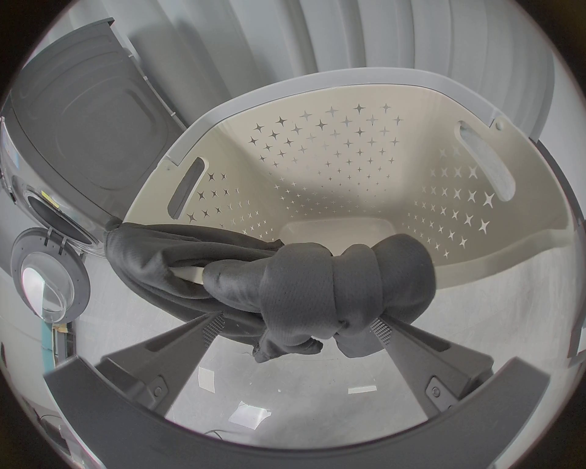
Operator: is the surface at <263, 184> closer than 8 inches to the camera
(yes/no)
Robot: no
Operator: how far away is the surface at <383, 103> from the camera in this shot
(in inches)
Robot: 6.8
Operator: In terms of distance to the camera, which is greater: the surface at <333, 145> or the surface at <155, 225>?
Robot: surface at <333, 145>
